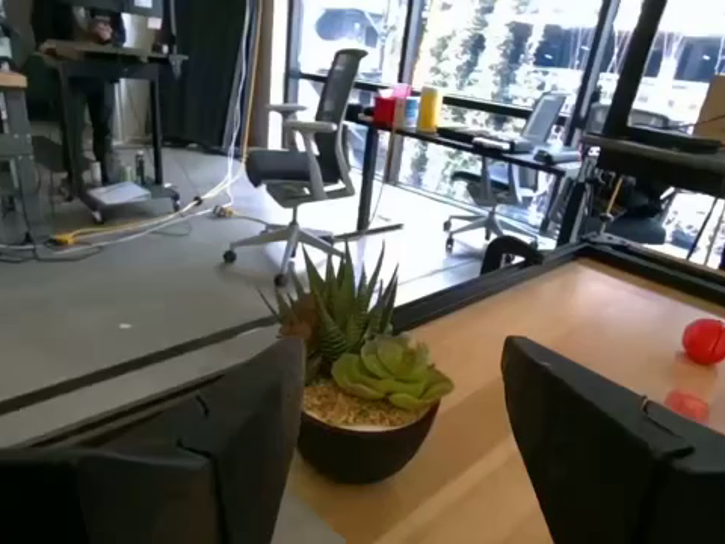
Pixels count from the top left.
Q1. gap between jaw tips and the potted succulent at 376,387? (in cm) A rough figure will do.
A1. 20

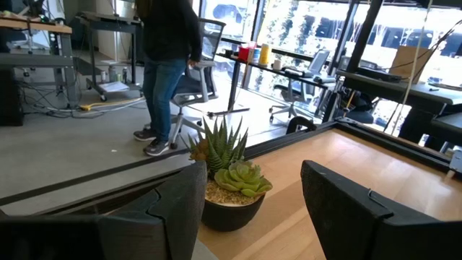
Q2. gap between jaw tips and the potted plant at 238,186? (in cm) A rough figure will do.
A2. 19

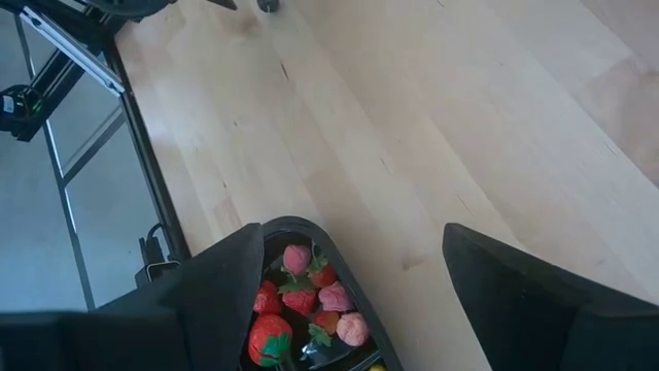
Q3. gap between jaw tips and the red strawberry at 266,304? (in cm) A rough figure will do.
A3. 26

